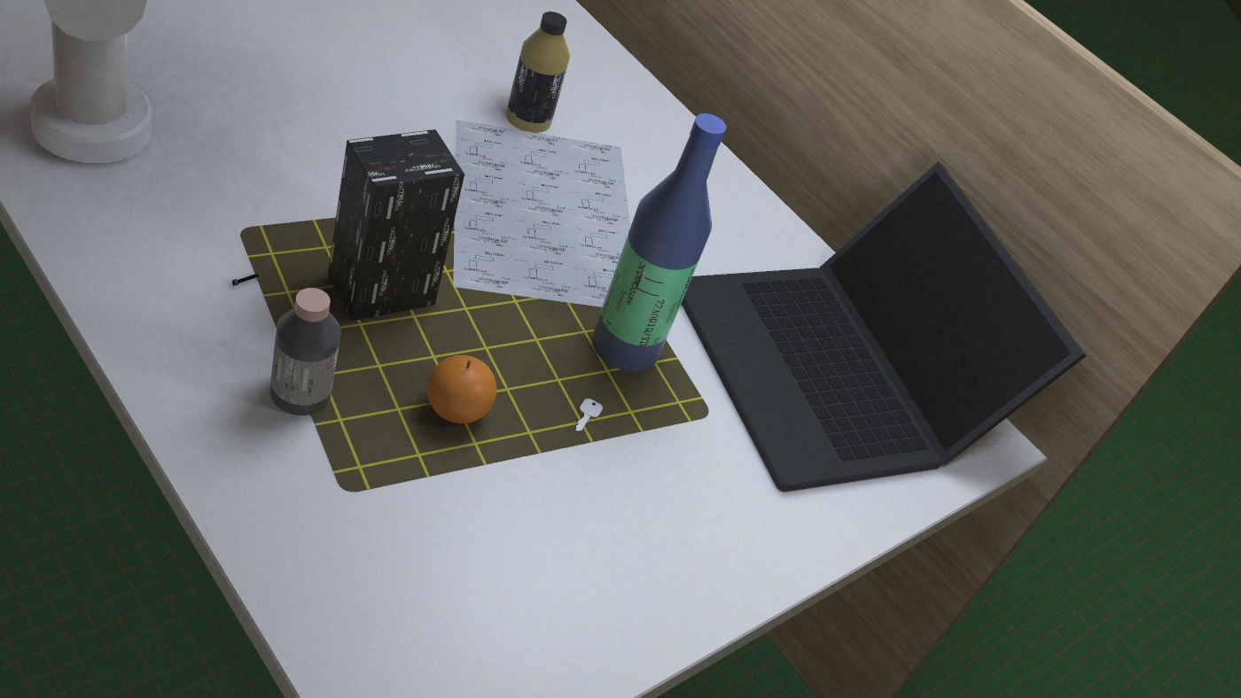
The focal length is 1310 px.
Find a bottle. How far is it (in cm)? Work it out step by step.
Pixel: (305, 354)
Edges: (274, 347), (337, 355)
Span in pixels = √((337 − 274)² + (355 − 347)²) = 64 px
Real span ≈ 5.6 cm
Distance = focal length × real span ÷ span in pixels = 1310 × 5.6 ÷ 64 = 114.6 cm
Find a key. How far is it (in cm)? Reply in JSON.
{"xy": [589, 413], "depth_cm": 132.5}
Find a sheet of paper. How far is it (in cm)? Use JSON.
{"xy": [538, 214], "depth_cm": 152.3}
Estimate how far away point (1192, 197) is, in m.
1.341
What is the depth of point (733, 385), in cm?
139.5
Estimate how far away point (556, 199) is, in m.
1.551
